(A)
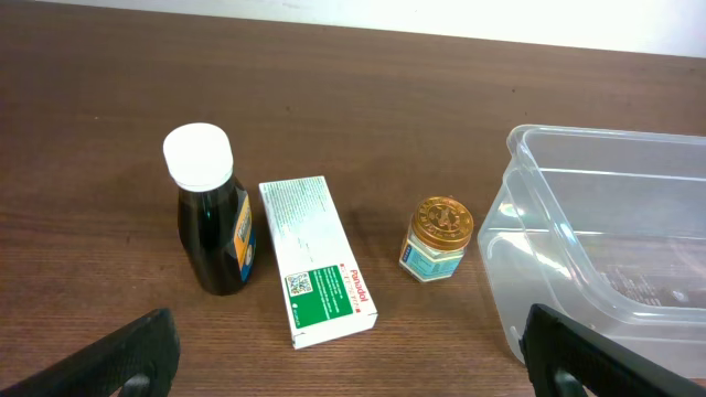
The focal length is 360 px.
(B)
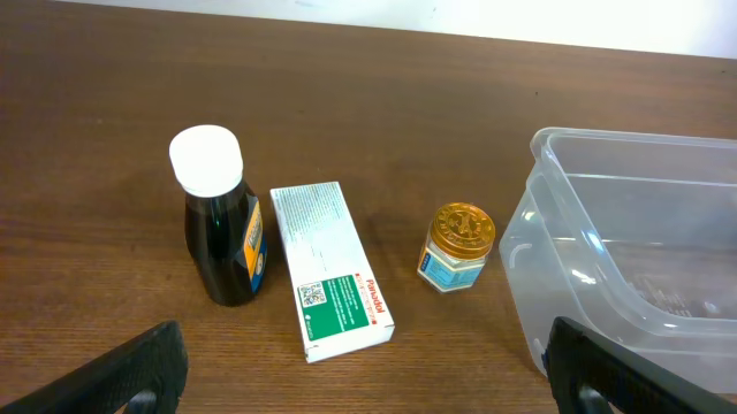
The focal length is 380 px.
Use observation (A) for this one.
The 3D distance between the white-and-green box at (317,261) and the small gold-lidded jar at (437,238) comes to 78 mm.
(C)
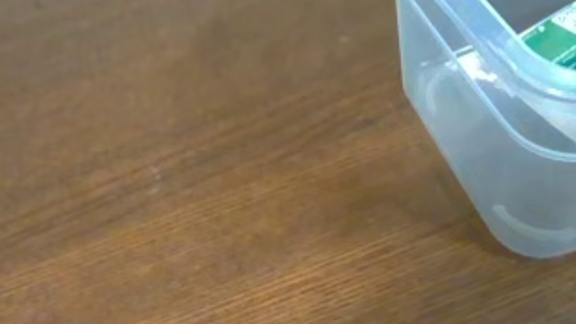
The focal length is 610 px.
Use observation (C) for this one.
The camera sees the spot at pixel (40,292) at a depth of 248 mm.
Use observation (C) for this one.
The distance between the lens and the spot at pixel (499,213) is 218 mm.
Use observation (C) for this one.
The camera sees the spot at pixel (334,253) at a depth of 237 mm.
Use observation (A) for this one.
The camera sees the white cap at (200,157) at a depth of 171 mm.
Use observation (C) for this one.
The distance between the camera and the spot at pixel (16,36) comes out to 365 mm.
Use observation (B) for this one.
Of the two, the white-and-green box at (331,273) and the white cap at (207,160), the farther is the white-and-green box.
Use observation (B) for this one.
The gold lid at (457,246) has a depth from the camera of 225 mm.
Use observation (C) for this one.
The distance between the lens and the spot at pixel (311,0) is 340 mm.
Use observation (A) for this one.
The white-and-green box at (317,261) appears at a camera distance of 228 mm.
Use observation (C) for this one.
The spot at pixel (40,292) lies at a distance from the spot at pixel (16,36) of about 182 mm.
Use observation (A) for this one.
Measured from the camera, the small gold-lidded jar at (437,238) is 227 mm away.
